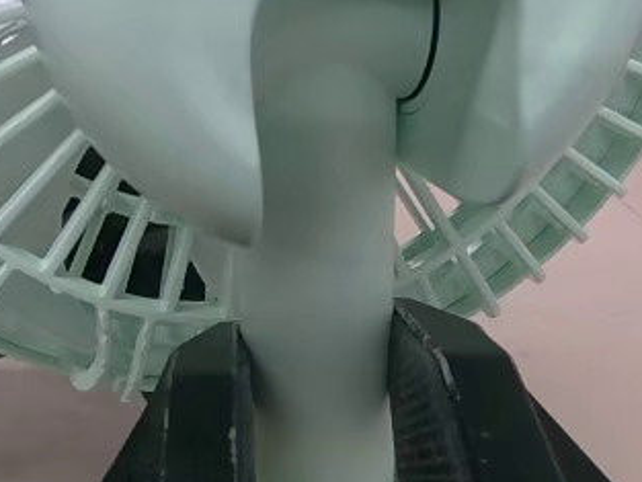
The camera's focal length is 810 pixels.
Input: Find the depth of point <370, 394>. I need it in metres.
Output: 0.093
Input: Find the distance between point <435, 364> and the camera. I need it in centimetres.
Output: 7.5
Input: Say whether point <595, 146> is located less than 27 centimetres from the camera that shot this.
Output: yes
